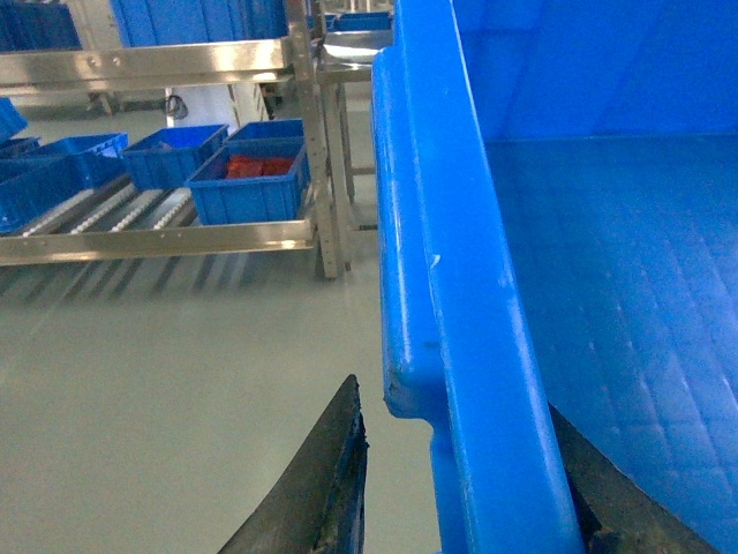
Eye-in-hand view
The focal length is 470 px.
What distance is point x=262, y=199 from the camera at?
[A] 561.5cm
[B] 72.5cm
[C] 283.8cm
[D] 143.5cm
[D] 143.5cm
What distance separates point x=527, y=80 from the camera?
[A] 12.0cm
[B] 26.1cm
[B] 26.1cm
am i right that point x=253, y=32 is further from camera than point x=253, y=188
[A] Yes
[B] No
[B] No
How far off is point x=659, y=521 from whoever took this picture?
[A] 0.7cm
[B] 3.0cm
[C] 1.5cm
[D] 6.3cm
[D] 6.3cm
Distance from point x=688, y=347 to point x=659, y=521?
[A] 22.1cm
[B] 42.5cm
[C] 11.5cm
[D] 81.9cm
[A] 22.1cm
